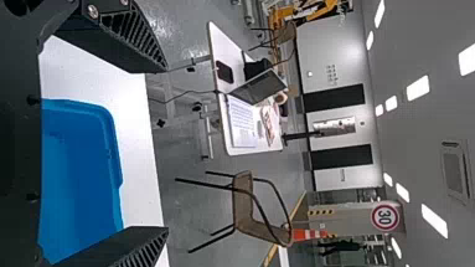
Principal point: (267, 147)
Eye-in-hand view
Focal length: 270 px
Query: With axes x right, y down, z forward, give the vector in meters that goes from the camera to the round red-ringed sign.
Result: [1.962, 1.139, 4.512]
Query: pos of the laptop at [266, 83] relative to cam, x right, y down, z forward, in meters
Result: [-0.005, -0.307, 1.294]
